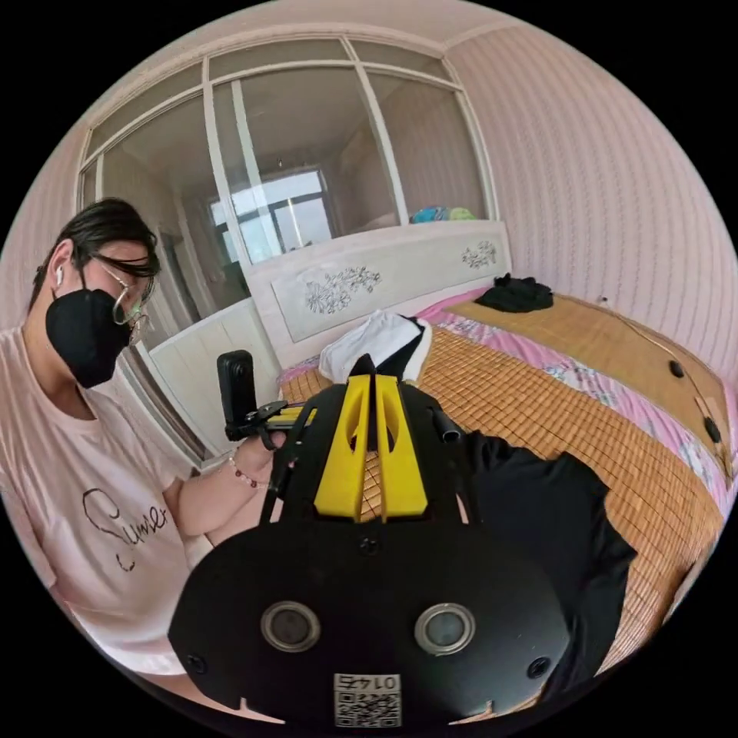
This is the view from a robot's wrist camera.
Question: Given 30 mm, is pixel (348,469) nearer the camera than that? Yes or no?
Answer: No.

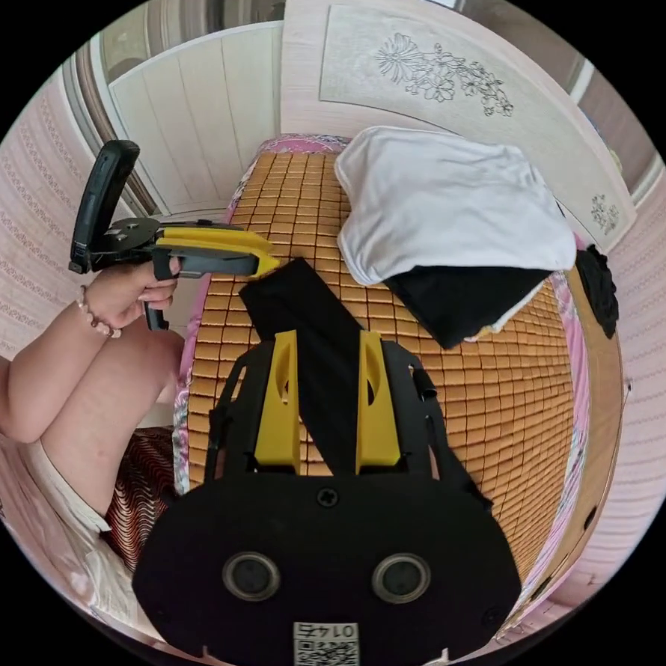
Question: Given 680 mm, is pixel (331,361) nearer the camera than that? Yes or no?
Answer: Yes.

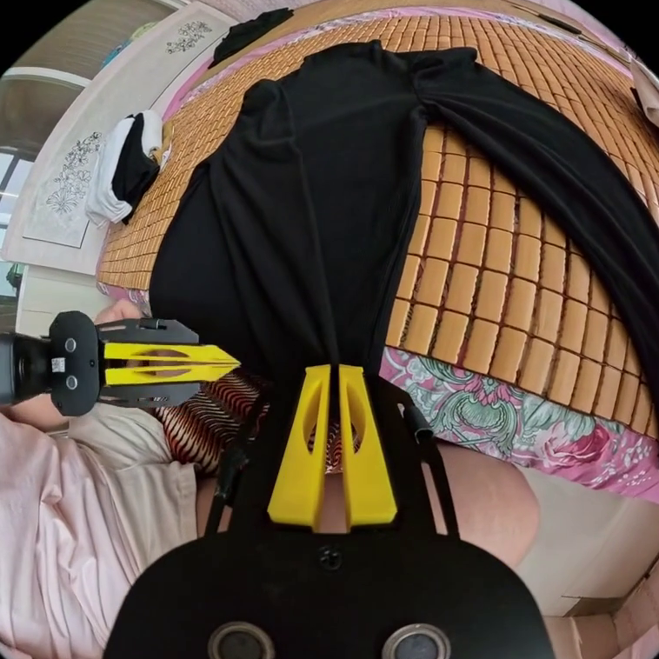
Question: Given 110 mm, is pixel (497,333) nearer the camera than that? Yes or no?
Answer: No.

